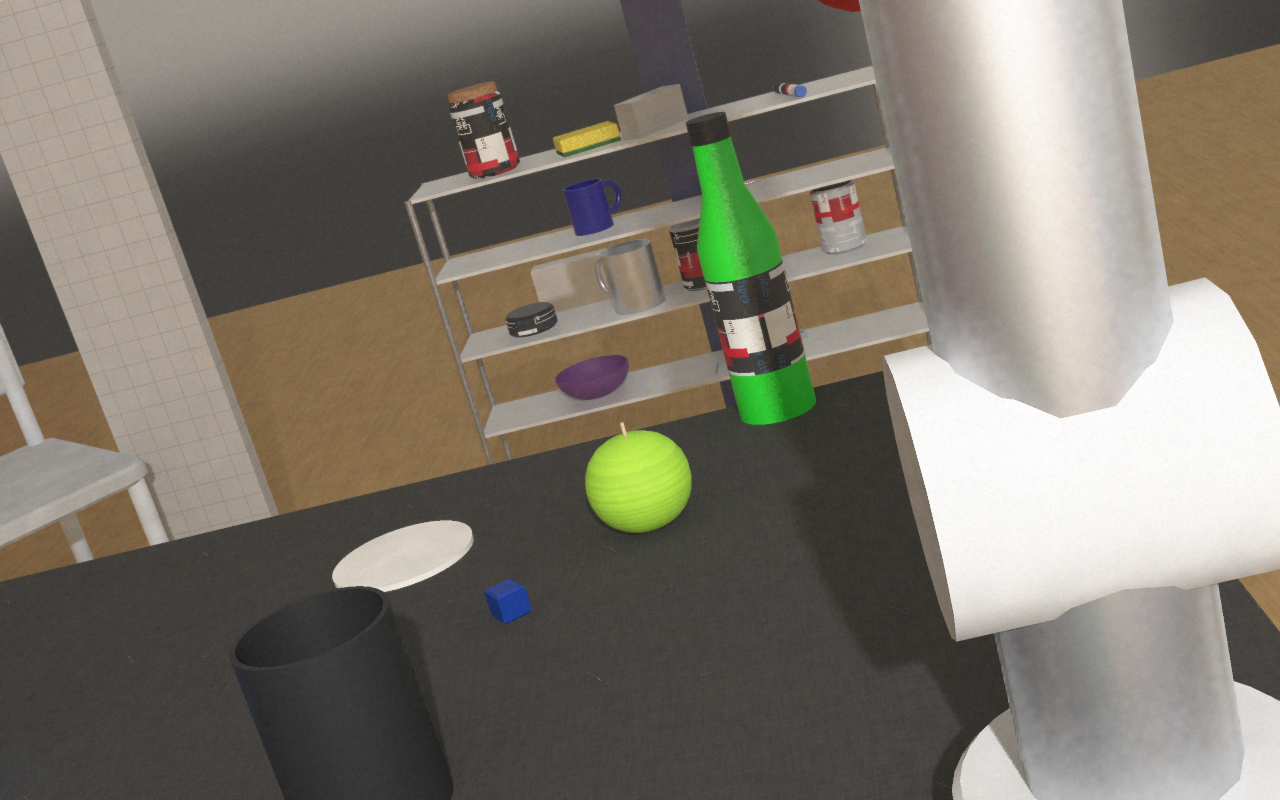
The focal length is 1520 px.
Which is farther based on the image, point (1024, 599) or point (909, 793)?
point (909, 793)

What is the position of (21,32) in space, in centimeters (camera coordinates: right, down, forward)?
(-90.4, -53.7, 221.4)

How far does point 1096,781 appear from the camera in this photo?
0.549 meters

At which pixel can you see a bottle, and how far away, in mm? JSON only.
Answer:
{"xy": [747, 285], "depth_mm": 1109}

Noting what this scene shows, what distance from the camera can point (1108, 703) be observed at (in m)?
0.535

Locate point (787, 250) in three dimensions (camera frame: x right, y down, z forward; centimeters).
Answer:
(42.6, -43.2, 437.7)

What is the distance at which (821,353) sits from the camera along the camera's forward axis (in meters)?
2.495

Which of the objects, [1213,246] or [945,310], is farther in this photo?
[1213,246]

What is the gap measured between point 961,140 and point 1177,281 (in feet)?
9.686

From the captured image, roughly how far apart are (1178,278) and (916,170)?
2.958m

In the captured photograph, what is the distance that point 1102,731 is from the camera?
21.24 inches

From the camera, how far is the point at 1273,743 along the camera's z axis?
57.4cm

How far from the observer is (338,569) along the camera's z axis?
1.085 metres

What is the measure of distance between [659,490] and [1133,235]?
20.63 inches

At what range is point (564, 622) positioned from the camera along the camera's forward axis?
916 millimetres

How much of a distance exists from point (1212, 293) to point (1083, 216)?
73mm

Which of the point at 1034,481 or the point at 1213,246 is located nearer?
the point at 1034,481

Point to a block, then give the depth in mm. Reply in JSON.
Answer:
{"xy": [508, 601], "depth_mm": 931}

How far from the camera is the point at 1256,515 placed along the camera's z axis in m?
0.498
